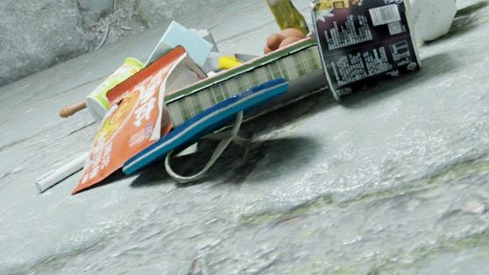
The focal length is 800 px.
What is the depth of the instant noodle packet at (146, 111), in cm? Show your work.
Edge pixels: (183, 47), (72, 192)
Actual size ≈ 25.7 cm
Size in the image = sqrt((183 - 72)^2 + (192 - 47)^2) = 183 px
Depth = focal length * actual size / size in the image = 800 * 25.7 / 183 = 112.3 cm
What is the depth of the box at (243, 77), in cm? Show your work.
Edge pixels: (167, 111), (318, 53)
Actual size ≈ 20.4 cm
Size in the image = sqrt((318 - 167)^2 + (111 - 53)^2) = 162 px
Depth = focal length * actual size / size in the image = 800 * 20.4 / 162 = 100.7 cm
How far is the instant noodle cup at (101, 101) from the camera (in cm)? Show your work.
Edge pixels: (137, 59), (92, 117)
Actual size ≈ 13.1 cm
Size in the image = sqrt((137 - 92)^2 + (117 - 59)^2) = 73 px
Depth = focal length * actual size / size in the image = 800 * 13.1 / 73 = 143.6 cm
